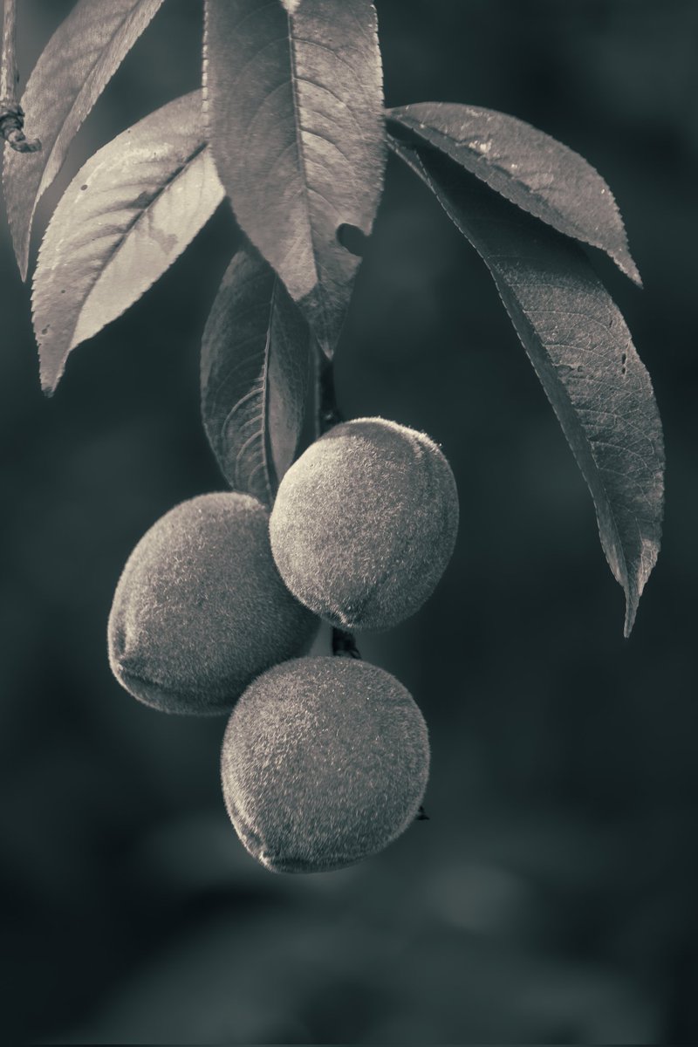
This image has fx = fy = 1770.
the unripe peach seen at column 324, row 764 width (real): 3.7 cm
